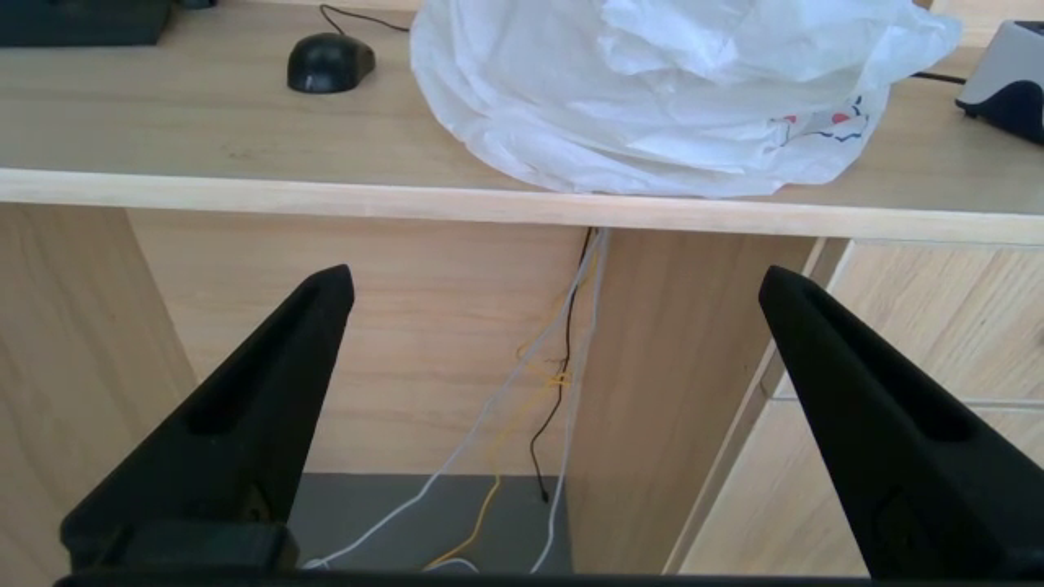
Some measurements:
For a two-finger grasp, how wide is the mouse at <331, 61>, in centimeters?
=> 6.5
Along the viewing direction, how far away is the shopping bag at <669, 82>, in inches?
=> 8.6
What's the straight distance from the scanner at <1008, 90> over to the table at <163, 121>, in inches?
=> 21.8
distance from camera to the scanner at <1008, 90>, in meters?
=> 0.347
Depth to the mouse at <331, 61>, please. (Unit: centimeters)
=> 37.8
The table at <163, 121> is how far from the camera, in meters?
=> 0.321
